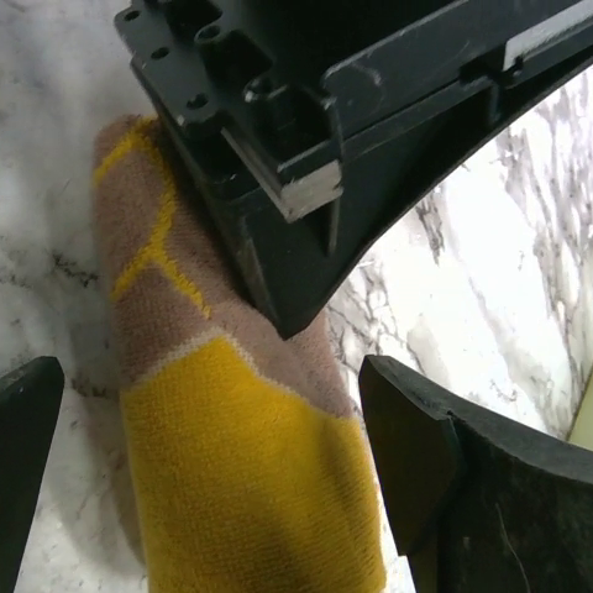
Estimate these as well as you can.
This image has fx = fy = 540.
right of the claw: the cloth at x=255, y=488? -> yes
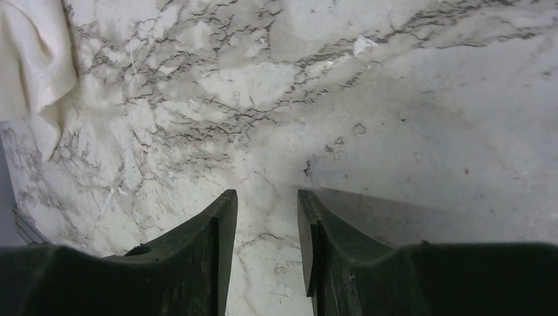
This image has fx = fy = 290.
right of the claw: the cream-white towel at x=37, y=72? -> no
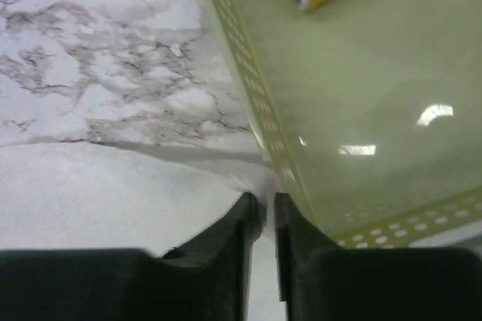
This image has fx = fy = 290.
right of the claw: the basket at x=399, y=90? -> yes
